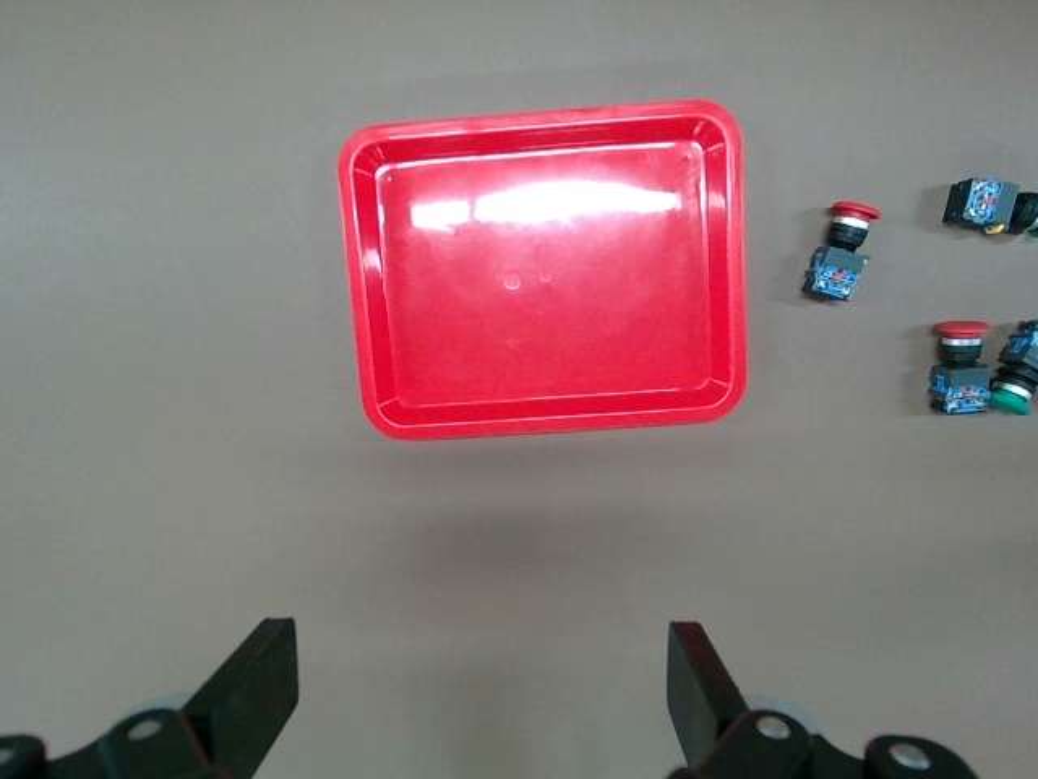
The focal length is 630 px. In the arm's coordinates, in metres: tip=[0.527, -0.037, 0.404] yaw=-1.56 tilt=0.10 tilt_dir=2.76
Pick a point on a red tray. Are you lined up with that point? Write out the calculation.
Red tray: at (544, 268)
Spot straight below the gripper: (530, 383)
Gap right in the image ≈ 0.013 m
Gap up in the image ≈ 0.101 m
Image right, in the arm's axes = (cos(yaw), sin(yaw)) = (cos(-1.56), sin(-1.56)) = (0.011, -1.000)
Image up, in the arm's axes = (-sin(yaw), cos(yaw)) = (1.000, 0.011)
Move = gap right × image right + gap up × image up = 0.013 × (0.011, -1.000) + 0.101 × (1.000, 0.011) = (0.101, -0.012) m
New position = tip + move = (0.527, -0.037) + (0.101, -0.012) = (0.628, -0.049) m
Distance to move = √(0.101² + (-0.012)²) = 0.102 m
Lined up (within 0.02 m)? 0.102 ≥ 0.02, so no
